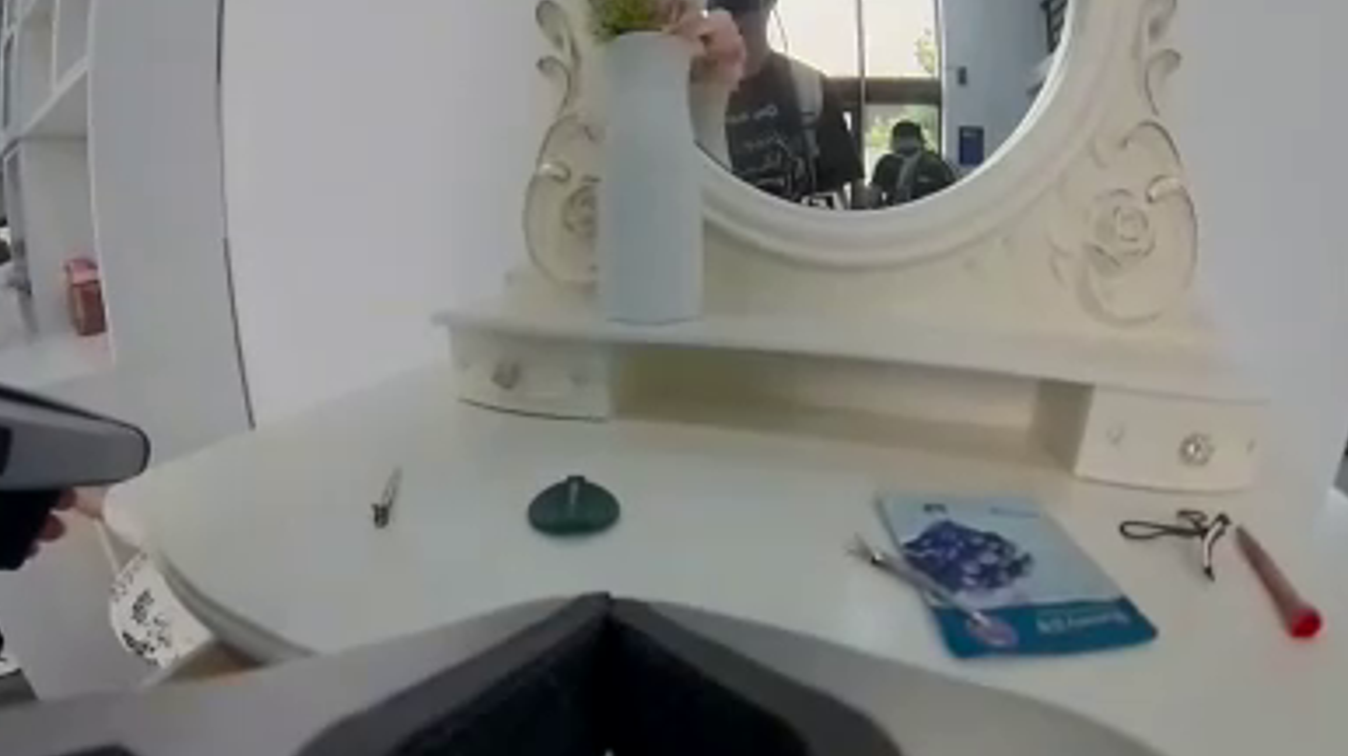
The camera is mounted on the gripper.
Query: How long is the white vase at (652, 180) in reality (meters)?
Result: Best guess, 0.234 m.
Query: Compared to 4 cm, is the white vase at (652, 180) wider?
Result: Yes.
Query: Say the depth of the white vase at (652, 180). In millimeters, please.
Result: The white vase at (652, 180) sits about 413 mm away.
